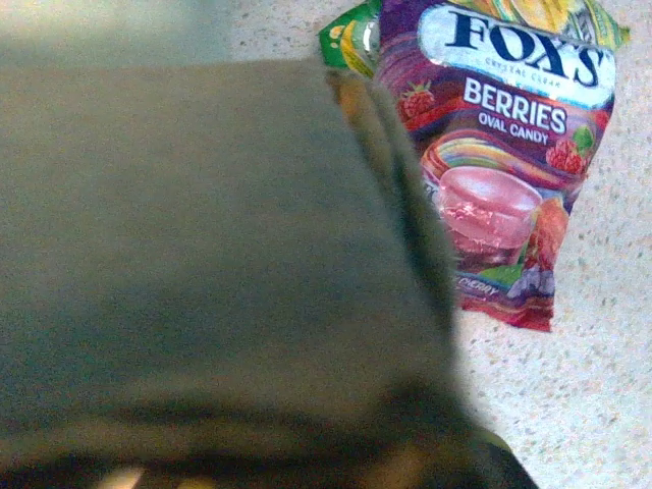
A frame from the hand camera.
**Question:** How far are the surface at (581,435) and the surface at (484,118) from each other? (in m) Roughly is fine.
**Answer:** Approx. 0.17 m.

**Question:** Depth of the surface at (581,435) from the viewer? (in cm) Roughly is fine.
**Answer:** Approx. 21 cm.

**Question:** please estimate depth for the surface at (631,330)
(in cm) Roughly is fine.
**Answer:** Approx. 23 cm.

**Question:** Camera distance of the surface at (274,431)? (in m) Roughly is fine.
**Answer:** Approx. 0.07 m.

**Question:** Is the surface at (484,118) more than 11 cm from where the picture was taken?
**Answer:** Yes.

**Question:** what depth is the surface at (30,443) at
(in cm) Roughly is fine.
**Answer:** Approx. 13 cm.

